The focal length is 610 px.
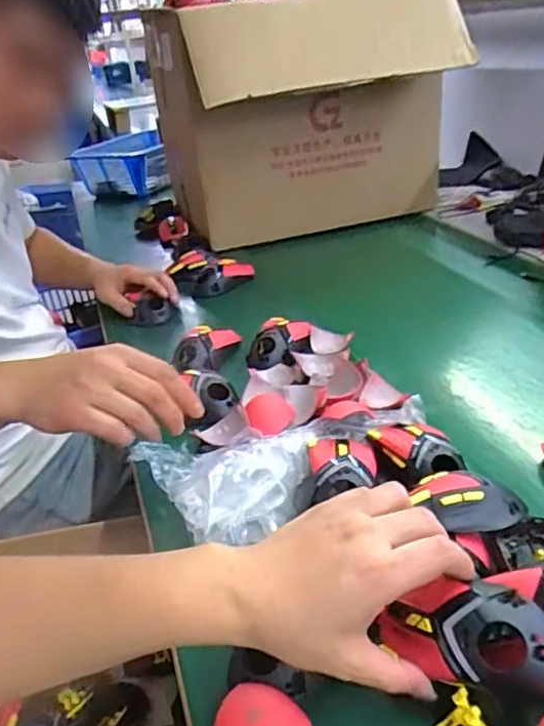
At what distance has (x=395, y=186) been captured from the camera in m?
1.252

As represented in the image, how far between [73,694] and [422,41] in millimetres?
1163

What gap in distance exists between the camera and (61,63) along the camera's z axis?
80.2cm

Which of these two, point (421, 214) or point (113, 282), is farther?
point (421, 214)

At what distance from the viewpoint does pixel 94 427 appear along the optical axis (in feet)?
1.678

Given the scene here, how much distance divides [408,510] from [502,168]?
1.265 metres

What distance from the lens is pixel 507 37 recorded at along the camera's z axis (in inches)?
49.49

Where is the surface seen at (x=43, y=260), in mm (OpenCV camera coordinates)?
(-409, -179, 1122)

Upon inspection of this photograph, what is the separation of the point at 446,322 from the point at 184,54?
655mm

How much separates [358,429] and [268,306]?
0.389 m

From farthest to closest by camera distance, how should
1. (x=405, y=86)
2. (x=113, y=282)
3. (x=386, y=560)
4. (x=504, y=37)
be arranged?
(x=504, y=37) > (x=405, y=86) > (x=113, y=282) > (x=386, y=560)

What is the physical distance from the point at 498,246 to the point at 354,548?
2.827 ft

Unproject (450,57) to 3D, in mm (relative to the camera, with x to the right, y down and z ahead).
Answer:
(308, -522, 1108)

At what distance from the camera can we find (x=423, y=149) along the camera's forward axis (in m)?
1.222

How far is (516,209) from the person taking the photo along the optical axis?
43.34 inches

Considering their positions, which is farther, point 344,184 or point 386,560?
point 344,184

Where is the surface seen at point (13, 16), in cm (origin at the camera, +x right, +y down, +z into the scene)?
(-31.5, -41.9, 79.3)

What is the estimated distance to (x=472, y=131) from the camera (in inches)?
60.09

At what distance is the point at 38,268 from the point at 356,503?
958 millimetres

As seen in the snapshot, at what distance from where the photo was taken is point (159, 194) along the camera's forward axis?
5.762 ft

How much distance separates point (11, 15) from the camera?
0.790 m

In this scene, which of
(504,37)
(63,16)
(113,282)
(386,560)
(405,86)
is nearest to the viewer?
(386,560)

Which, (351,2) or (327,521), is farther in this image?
(351,2)
